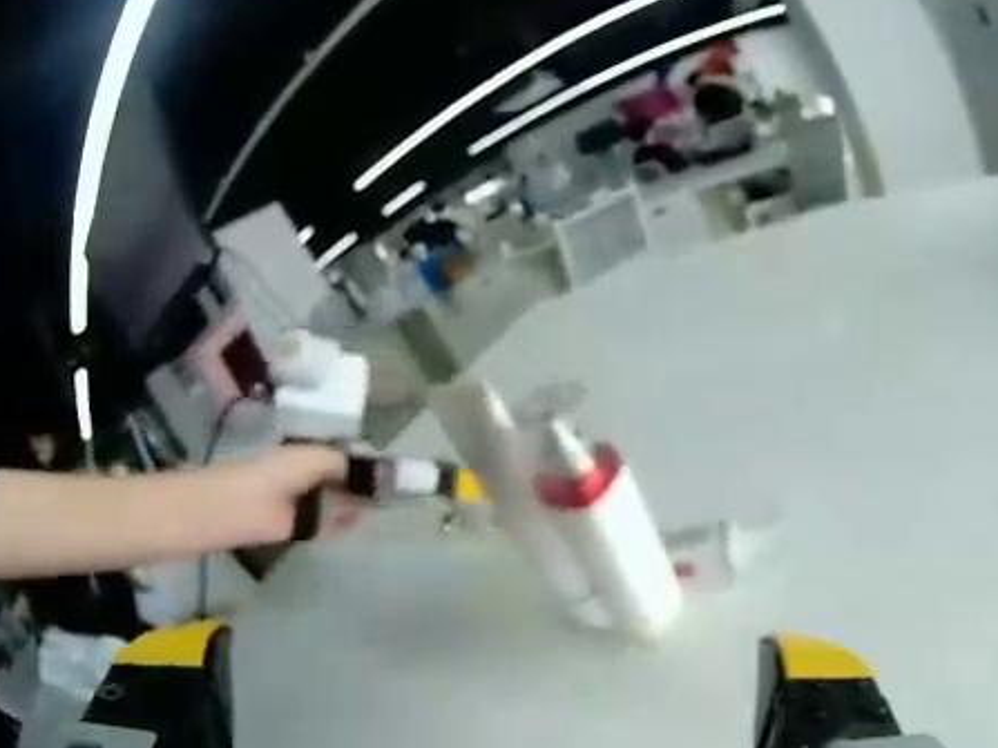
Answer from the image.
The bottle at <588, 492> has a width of 4.5cm.
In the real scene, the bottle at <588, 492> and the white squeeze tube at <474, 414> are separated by 6.8cm, point to point.
